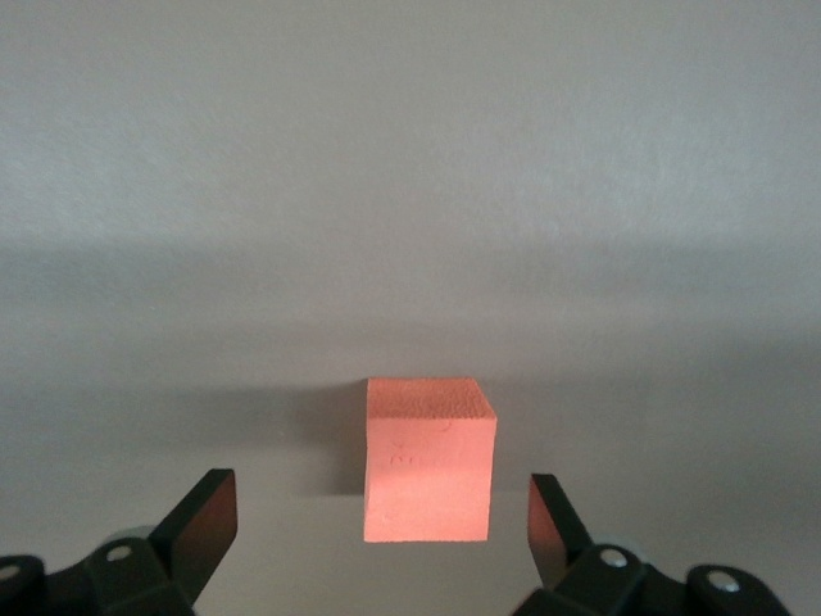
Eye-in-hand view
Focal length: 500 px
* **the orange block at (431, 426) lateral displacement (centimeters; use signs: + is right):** 1.8
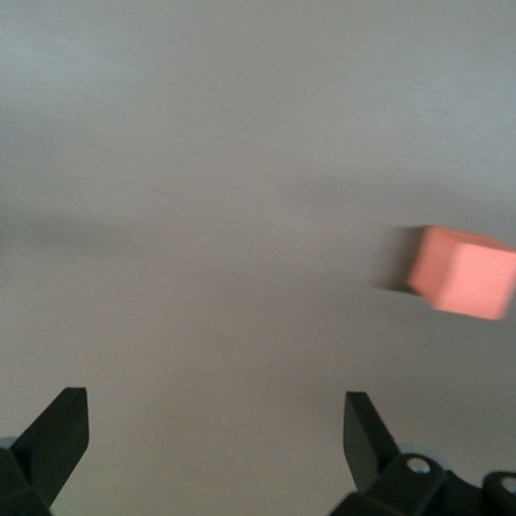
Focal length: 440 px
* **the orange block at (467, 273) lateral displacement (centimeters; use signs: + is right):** 19.8
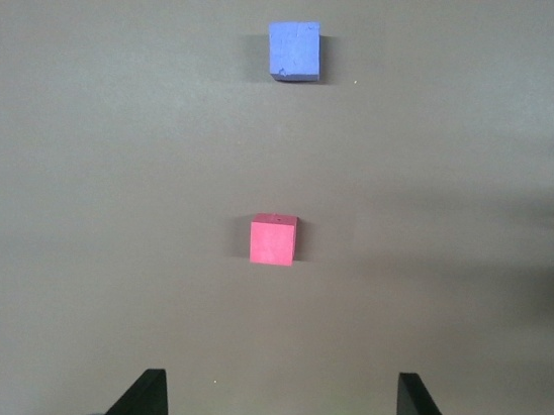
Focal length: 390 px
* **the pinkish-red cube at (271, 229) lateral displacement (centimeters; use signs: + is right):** -4.0
